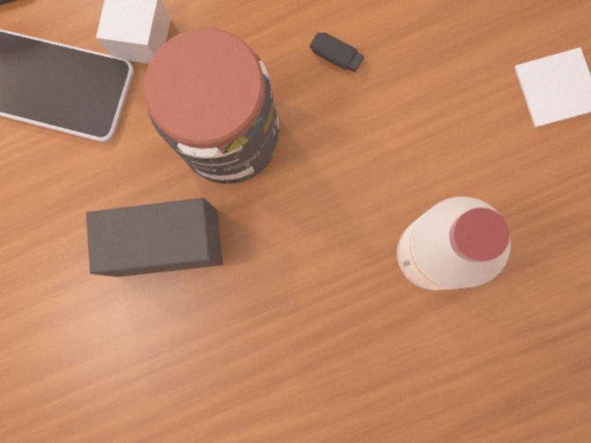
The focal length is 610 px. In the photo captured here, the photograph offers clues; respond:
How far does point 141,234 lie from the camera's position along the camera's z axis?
42.8 cm

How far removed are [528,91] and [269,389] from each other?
31.0 cm

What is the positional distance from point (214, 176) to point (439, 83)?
197 millimetres

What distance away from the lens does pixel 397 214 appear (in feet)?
1.595

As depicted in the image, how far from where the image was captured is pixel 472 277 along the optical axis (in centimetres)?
37.1

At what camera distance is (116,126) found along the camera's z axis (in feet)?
1.641

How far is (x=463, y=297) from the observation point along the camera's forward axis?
0.476 m

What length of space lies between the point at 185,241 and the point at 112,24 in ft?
0.615

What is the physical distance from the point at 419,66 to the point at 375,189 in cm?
10.8

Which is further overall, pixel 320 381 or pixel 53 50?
pixel 53 50

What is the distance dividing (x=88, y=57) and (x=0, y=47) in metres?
0.079

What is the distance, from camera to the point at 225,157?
404 mm

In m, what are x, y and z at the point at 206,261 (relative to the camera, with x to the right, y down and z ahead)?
(-0.064, 0.029, 0.431)

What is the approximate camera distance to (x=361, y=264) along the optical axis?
482 millimetres

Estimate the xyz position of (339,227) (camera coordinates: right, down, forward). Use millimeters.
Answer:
(34, 5, 486)

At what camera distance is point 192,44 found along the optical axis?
1.259ft

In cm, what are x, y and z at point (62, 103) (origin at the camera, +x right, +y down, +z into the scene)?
(-19.6, -9.9, 50.0)

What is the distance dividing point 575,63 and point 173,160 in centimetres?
32.9

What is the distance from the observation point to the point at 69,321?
484 mm
